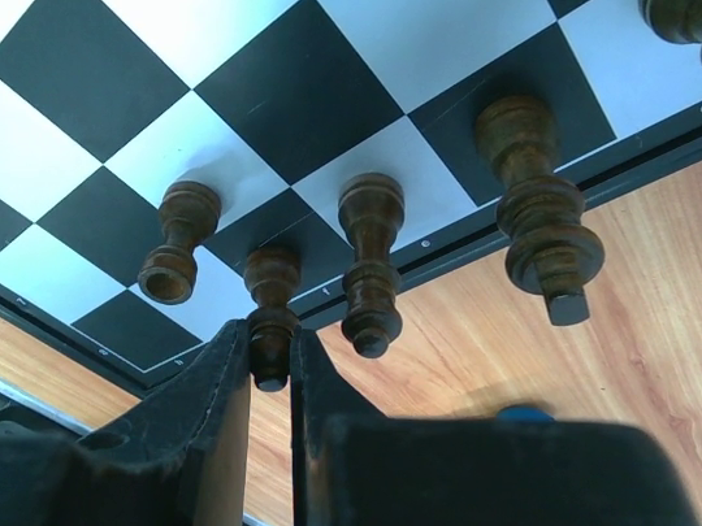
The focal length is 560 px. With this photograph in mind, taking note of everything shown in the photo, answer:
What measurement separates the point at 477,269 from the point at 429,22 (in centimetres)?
10.0

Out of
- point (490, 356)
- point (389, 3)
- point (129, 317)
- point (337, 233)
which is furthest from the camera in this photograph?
point (490, 356)

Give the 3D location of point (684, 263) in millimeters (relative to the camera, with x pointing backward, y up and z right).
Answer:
(-194, 0, 108)

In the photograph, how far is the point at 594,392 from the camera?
0.822 feet

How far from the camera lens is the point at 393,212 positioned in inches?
5.60

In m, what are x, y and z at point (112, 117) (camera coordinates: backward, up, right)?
(-0.133, 0.036, -0.059)

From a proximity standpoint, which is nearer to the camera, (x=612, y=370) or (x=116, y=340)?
(x=116, y=340)

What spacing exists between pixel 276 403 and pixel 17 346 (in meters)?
0.122

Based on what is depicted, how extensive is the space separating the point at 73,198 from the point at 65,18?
53 mm

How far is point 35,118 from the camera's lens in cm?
13.3

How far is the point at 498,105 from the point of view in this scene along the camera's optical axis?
0.422 feet

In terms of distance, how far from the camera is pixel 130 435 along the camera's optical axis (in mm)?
71

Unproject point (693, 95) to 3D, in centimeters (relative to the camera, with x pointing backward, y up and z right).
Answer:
(-12.9, 3.7, 7.4)

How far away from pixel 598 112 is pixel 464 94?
31 millimetres

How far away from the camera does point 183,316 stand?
0.615ft

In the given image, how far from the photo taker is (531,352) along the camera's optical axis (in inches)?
9.09

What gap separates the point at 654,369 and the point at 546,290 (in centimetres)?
16.7

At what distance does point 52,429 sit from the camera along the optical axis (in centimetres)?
29.0

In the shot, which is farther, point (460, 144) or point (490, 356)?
point (490, 356)

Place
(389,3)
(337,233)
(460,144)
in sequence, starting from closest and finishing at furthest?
(389,3)
(460,144)
(337,233)

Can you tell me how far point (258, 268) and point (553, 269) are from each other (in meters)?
0.087

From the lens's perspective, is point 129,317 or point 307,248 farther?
point 129,317

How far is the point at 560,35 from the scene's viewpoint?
11.9 centimetres
